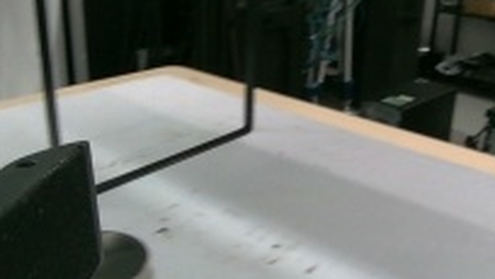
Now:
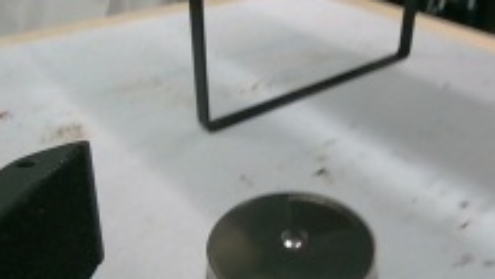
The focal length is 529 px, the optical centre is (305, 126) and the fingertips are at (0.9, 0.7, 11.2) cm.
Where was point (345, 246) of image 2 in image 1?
[129, 258]
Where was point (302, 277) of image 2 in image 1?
[97, 278]
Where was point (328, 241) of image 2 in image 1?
[118, 255]
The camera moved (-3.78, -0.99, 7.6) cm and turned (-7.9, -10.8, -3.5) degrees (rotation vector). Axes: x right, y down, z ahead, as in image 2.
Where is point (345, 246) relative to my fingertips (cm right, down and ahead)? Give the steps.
In image 1: (129, 258)
Lens distortion: small
Without the rotation = (129, 258) rotated by (7.9, 10.8, 3.5) degrees = (232, 171)
Disparity in x = 232 - 345 = -113 px
Pixels from centre = 232 - 305 = -73 px
Depth = (focal length × move right - pixels from centre × move ahead) / disparity = (529 × (-3.78) - (-73) × 7.6) / (-113) = (-1999.62 - (-554.8)) / (-113) = -1444.82 / (-113) = 12.8 cm
Right of the camera = (x - centre x) × depth / focal length = (345 - 305) × 12.8 / 529 = 1.0 cm
Down from the camera = (y - centre y) × depth / focal length = (246 - 126) × 12.8 / 529 = 2.9 cm
From the fingertips = (right, down, depth) - fingertips = (1.0, 2.9, 12.8) - (0.9, 0.7, 11.2) = (0.1, 2.2, 1.6) cm
Between the fingers? no
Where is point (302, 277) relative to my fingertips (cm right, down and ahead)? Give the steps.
In image 1: (97, 278)
Lens distortion: small
Without the rotation = (97, 278) rotated by (7.9, 10.8, 3.5) degrees = (203, 187)
Disparity in x = 203 - 302 = -99 px
Pixels from centre = 203 - 305 = -102 px
Depth = (focal length × move right - pixels from centre × move ahead) / disparity = (529 × (-3.78) - (-102) × 7.6) / (-99) = (-1999.62 - (-775.2)) / (-99) = -1224.42 / (-99) = 12.4 cm
Right of the camera = (x - centre x) × depth / focal length = (302 - 305) × 12.4 / 529 = -0.1 cm
Down from the camera = (y - centre y) × depth / focal length = (277 - 126) × 12.4 / 529 = 3.5 cm
From the fingertips = (right, down, depth) - fingertips = (-0.1, 3.5, 12.4) - (0.9, 0.7, 11.2) = (-1.0, 2.8, 1.2) cm
Between the fingers? no
